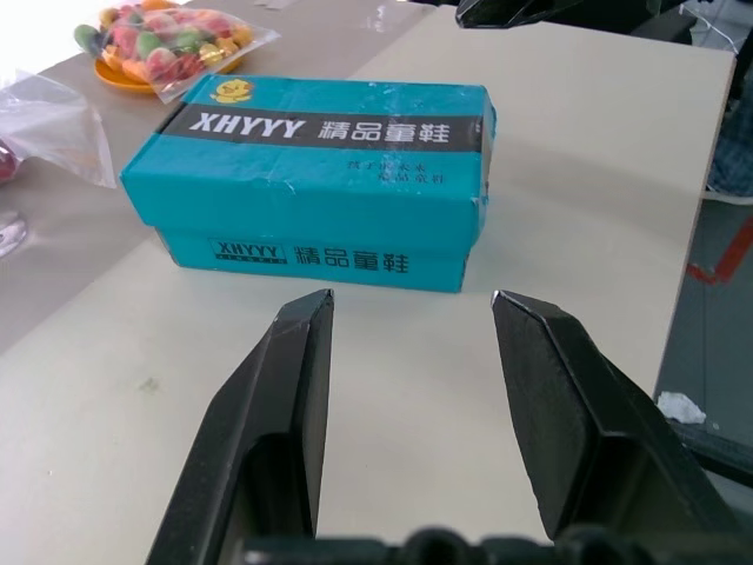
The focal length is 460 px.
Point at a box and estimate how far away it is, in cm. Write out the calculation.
Location: (348, 181)
Opposite edges: (133, 158), (486, 191)
Apparent span = sqrt((486 - 133)**2 + (191 - 158)**2) = 355 px
Physical span ~ 20.3 cm
Depth = focal length * physical span / apparent span = 460 * 20.3 / 355 = 26.3 cm
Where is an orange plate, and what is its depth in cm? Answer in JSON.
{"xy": [115, 79], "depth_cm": 48.4}
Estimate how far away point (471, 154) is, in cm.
25.2
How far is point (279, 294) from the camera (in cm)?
30.1
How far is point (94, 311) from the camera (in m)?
0.306
